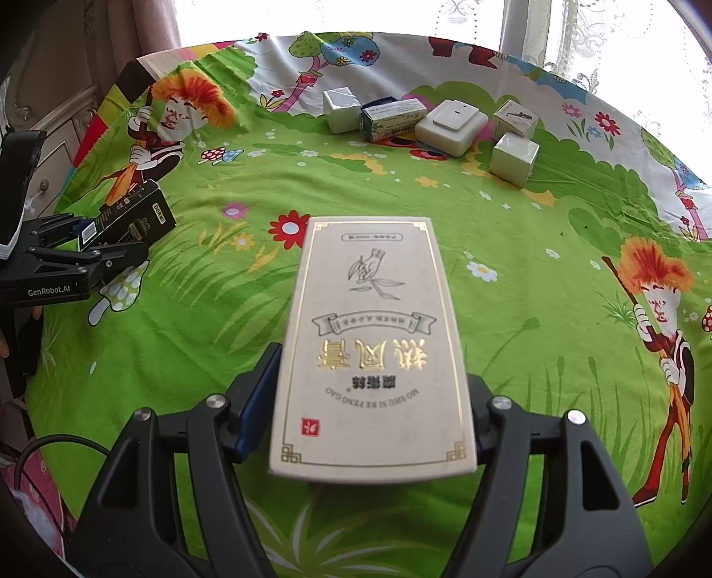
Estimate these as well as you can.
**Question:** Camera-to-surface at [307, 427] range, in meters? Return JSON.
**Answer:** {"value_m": 0.064}

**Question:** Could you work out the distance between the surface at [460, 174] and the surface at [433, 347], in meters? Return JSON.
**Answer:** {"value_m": 0.212}

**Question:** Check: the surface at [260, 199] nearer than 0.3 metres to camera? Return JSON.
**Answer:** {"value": true}

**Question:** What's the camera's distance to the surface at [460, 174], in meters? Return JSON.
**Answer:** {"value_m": 0.237}

